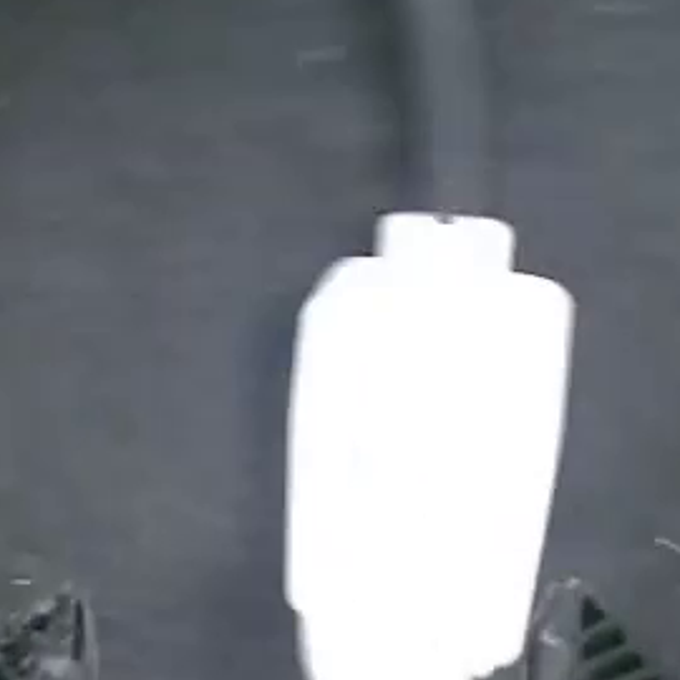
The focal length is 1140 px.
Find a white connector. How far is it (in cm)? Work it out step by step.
Position in the image: (419, 517)
Opposite edges: (284, 517), (543, 543)
Span in the image = √((543 - 284)² + (543 - 517)²) = 260 px
Physical span ≈ 3.4 cm
Distance = focal length × physical span / span in the image = 1140 × 3.4 / 260 = 14.9 cm
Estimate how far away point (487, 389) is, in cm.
14.0
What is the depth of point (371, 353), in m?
0.141
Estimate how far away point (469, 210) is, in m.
0.147
